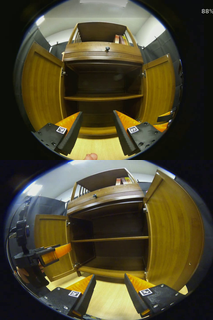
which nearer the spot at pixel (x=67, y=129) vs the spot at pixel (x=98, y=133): spot at pixel (x=67, y=129)
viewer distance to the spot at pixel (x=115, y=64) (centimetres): 41
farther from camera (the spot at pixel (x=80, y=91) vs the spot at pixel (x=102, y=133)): spot at pixel (x=80, y=91)
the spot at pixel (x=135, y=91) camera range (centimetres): 53
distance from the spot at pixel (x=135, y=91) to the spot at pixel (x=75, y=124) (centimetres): 52
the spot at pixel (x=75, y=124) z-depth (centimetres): 8
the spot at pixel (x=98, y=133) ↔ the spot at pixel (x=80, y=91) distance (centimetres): 43
